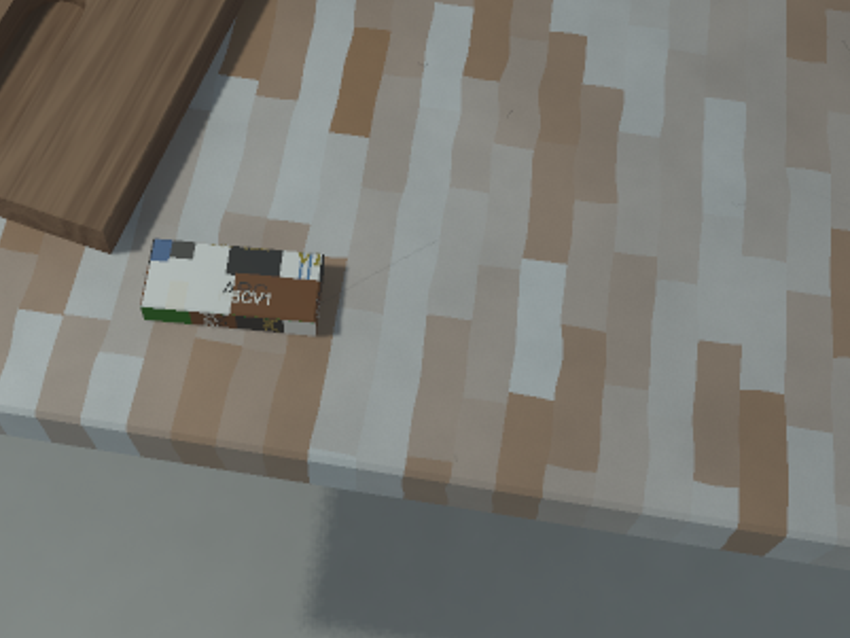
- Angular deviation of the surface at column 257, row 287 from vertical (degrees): 90
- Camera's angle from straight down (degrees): 25
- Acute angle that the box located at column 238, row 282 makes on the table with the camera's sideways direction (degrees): 4
